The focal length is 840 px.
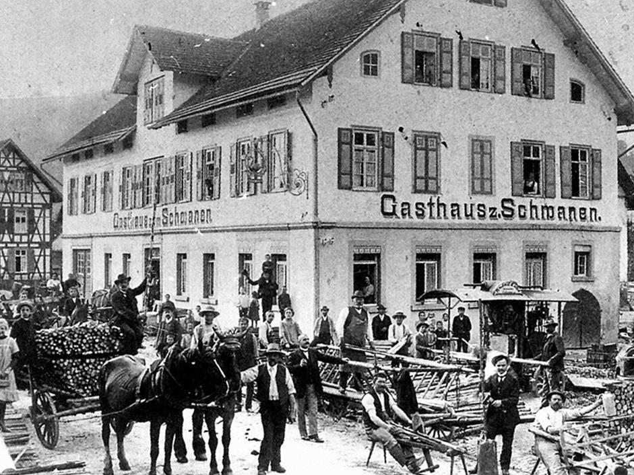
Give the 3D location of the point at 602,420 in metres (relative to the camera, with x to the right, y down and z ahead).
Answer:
(2.92, 1.87, 8.47)

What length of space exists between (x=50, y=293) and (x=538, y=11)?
720 cm

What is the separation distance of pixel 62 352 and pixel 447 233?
461 centimetres

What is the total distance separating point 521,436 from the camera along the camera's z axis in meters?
10.8

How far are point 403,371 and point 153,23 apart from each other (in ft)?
15.3

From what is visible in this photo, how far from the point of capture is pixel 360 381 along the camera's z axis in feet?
37.2

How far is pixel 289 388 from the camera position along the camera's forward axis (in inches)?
363

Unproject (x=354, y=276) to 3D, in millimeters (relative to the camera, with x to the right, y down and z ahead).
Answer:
(425, 443, 9405)

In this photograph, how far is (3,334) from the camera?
1051 centimetres

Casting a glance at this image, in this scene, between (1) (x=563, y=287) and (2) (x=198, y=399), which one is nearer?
(2) (x=198, y=399)

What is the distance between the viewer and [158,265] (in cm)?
987

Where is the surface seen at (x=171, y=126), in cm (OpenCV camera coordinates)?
(-176, -135, 1019)

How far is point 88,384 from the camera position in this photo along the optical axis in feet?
31.8

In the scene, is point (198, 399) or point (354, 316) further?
point (354, 316)

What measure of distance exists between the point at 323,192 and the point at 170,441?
122 inches

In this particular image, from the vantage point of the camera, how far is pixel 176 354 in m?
8.02

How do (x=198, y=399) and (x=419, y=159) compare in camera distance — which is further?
(x=419, y=159)

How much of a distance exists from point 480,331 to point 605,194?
2.50 metres

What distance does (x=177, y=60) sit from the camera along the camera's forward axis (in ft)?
32.9

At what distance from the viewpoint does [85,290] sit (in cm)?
1113

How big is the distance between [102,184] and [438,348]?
4743mm
